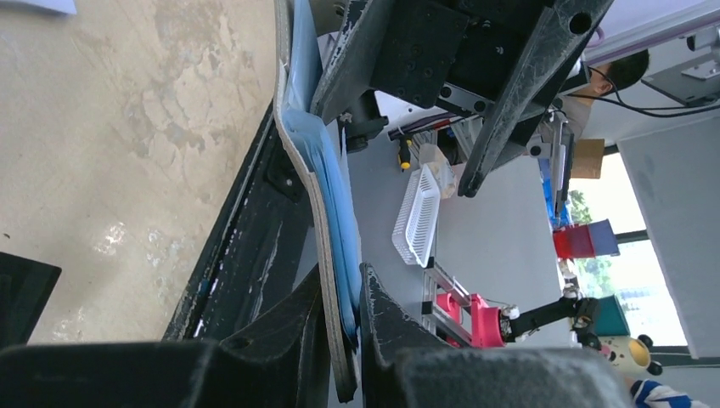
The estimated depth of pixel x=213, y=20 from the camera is 481 mm.
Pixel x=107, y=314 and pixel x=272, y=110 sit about 340 mm from each other.
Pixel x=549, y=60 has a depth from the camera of 140 mm.
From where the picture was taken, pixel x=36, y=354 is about 33 mm away.
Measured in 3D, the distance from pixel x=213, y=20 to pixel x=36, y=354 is 547 mm.
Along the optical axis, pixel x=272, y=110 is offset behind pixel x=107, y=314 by 233 mm.
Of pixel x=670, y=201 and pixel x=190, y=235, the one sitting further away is pixel x=670, y=201.
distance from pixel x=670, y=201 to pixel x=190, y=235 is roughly 3074 mm
